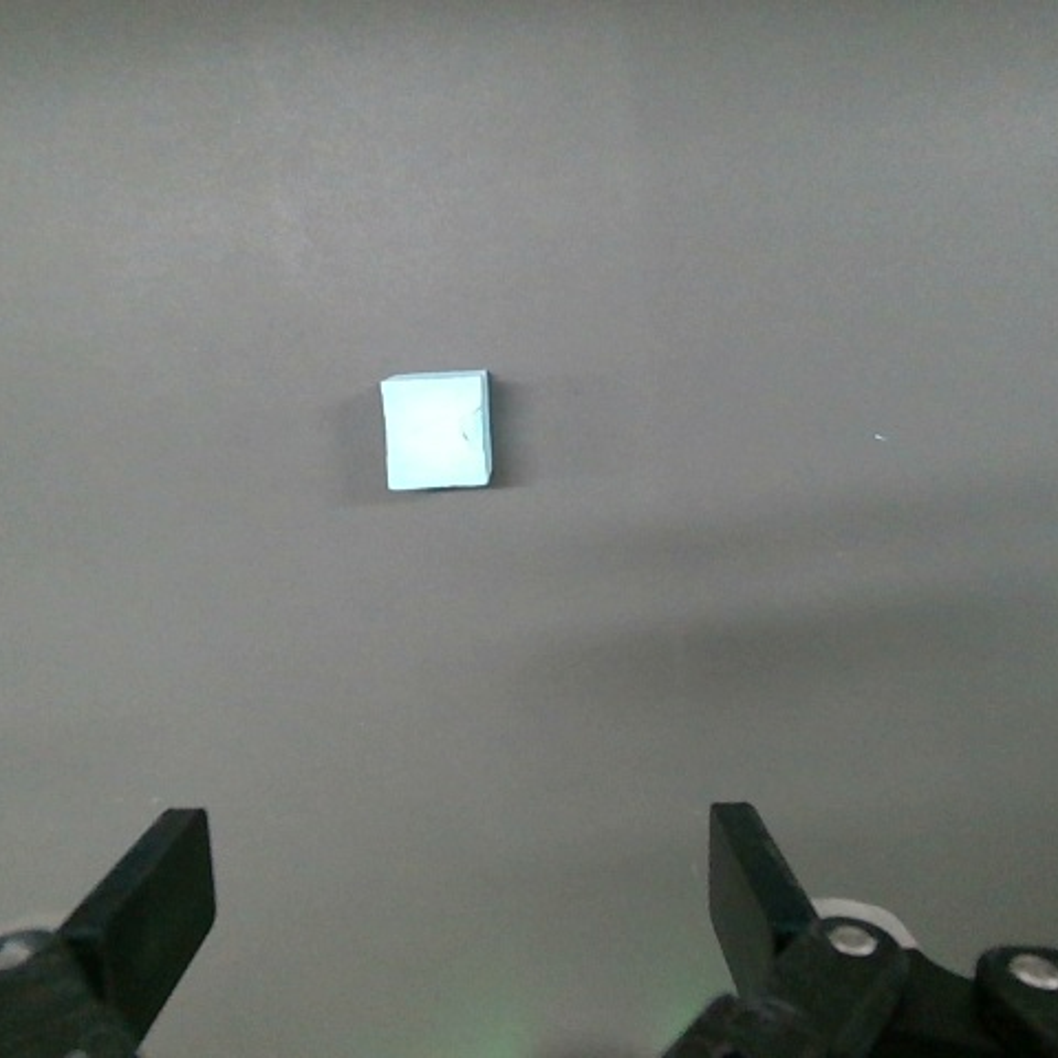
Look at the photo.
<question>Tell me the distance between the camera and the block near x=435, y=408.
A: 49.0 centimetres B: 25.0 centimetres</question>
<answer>A</answer>
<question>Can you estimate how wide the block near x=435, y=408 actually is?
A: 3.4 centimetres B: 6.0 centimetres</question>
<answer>B</answer>
